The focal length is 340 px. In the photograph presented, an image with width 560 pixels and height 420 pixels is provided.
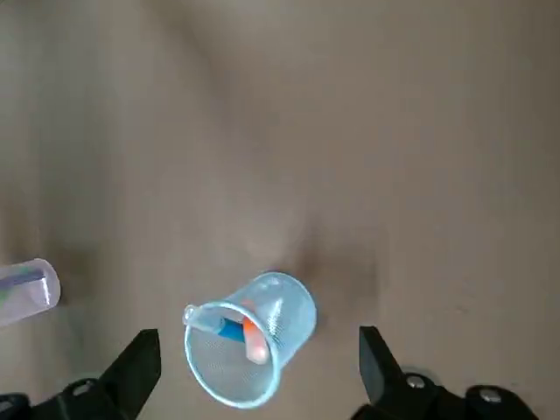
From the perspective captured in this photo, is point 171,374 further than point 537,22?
Yes

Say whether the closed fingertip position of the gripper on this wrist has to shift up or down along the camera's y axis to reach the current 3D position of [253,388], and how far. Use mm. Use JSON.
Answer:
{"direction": "down", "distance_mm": 93}

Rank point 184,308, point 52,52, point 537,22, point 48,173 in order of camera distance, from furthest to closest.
point 48,173 > point 52,52 > point 184,308 > point 537,22

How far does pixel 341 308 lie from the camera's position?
0.326 metres

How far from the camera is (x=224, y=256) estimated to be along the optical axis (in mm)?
374

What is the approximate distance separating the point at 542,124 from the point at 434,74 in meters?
0.086

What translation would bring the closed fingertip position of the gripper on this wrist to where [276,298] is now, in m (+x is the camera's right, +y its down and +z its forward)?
(0.004, 0.022, 0.140)

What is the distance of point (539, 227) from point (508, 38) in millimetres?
142

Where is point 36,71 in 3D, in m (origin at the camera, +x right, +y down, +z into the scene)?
(-0.344, -0.197, 0.472)

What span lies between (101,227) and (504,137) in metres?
0.463

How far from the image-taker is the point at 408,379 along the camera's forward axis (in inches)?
3.79

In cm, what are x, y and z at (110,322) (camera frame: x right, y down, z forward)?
(-23.6, 15.4, 46.7)

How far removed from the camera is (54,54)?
0.451 m

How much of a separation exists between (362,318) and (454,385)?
93 mm

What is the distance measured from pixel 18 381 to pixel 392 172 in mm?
706

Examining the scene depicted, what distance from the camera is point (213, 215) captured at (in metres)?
0.374

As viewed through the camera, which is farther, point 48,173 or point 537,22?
point 48,173

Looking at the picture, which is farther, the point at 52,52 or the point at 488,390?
the point at 52,52

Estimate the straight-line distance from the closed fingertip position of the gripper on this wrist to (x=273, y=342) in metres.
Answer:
0.110

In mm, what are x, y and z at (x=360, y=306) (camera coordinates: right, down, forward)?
(74, 89, 318)

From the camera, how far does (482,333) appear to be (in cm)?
27.8

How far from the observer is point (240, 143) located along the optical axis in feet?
1.148

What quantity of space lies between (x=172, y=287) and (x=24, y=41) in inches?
16.08

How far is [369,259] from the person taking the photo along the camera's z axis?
0.309 metres

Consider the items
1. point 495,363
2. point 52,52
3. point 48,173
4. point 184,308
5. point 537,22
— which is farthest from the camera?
point 48,173

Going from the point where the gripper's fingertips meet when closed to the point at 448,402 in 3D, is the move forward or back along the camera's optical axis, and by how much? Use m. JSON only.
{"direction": "back", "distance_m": 0.062}

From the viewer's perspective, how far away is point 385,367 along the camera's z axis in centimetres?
10.5
